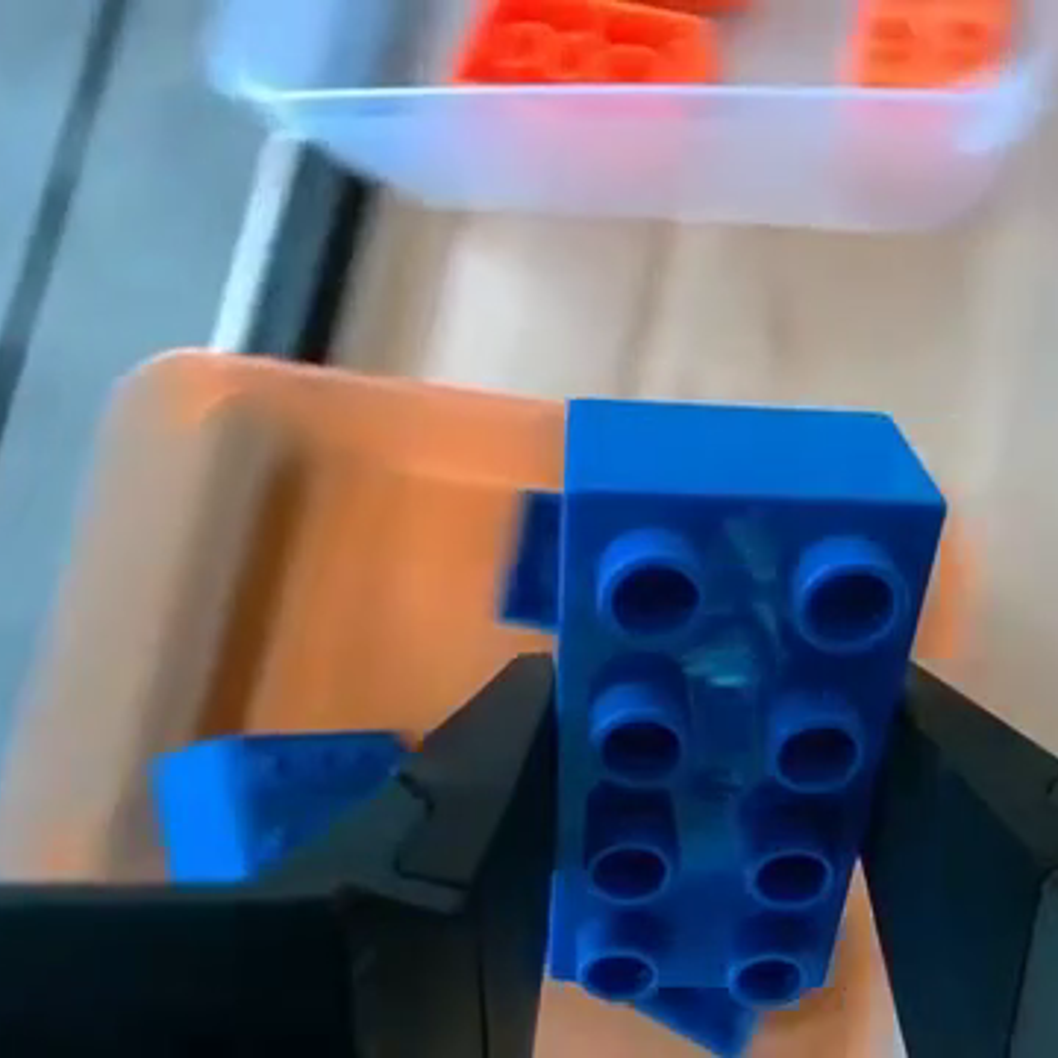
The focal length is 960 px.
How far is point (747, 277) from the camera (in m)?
0.242
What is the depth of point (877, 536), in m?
0.080
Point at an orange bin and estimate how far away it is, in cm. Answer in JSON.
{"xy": [204, 592], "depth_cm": 24.9}
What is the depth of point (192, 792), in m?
0.190
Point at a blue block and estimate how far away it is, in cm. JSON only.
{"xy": [736, 721], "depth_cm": 8.8}
